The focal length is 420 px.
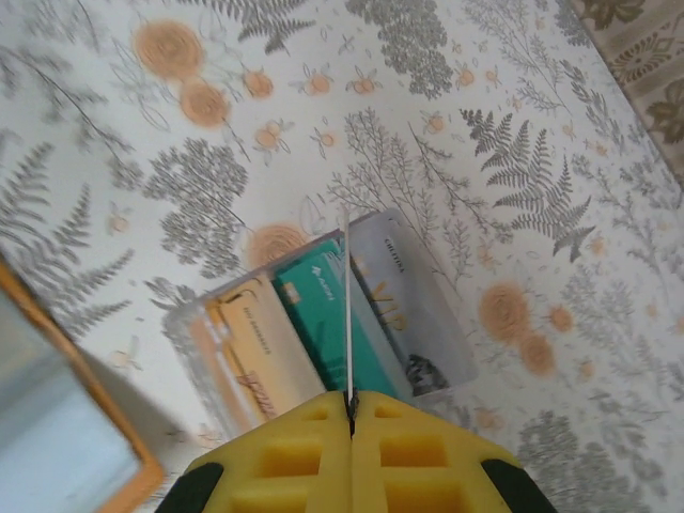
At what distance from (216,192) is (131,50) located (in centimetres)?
10.1

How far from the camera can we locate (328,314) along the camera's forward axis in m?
0.205

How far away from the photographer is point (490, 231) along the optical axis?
1.053 feet

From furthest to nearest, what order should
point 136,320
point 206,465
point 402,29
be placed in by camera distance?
point 402,29, point 136,320, point 206,465

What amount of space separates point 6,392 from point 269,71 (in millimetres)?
234

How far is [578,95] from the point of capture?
1.282 feet

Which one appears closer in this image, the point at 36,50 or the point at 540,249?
the point at 36,50

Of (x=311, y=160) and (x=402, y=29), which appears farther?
(x=402, y=29)

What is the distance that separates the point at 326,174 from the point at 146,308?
0.138 m

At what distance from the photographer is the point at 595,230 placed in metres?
0.363

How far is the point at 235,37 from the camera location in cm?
27.7

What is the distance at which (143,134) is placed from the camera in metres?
0.245

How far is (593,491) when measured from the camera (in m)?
0.308

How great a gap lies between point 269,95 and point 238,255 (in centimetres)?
11.1

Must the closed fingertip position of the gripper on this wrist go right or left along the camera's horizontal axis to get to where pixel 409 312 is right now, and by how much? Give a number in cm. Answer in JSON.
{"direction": "right", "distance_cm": 3.1}

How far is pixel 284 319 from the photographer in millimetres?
197

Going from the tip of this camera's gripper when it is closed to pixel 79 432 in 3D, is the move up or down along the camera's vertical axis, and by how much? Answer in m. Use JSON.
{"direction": "down", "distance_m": 0.047}

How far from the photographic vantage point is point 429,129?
31.9 centimetres

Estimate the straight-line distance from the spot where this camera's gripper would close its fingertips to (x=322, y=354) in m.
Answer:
0.120

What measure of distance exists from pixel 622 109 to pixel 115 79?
44.6 centimetres

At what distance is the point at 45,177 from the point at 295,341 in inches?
6.40

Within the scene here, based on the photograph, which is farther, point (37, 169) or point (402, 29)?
point (402, 29)

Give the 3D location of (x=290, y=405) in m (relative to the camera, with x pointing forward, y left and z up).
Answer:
(0.198, 0.026, -0.071)

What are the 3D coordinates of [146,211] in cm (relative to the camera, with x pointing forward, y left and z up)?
(23.7, 11.3, 2.6)

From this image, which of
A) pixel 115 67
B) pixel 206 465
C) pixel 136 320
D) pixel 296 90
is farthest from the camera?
pixel 296 90

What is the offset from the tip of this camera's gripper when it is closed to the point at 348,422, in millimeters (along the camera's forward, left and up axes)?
(-17, 0, 5)

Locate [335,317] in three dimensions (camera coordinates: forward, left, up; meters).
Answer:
(0.204, 0.005, -0.030)
